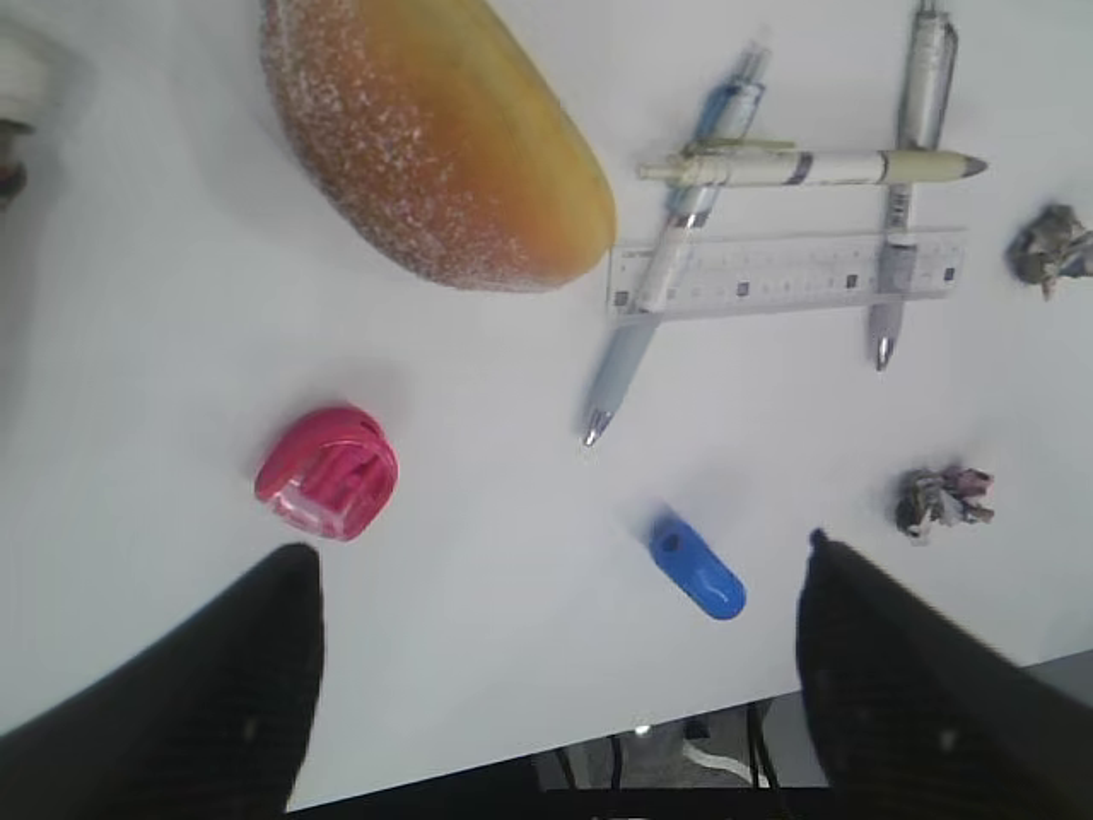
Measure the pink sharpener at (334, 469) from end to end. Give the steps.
Actual size: about 4.0 cm
Edge pixels: (290, 523), (375, 422)
Size in the image = sqrt((375 - 290)^2 + (523 - 422)^2) = 132 px
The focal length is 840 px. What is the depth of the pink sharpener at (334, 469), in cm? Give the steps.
Depth = focal length * actual size / size in the image = 840 * 4.0 / 132 = 25.5 cm
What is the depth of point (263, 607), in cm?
9.7
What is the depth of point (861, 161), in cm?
29.1
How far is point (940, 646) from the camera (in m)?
0.090
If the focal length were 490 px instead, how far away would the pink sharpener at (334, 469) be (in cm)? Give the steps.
Depth = focal length * actual size / size in the image = 490 * 4.0 / 132 = 14.8 cm
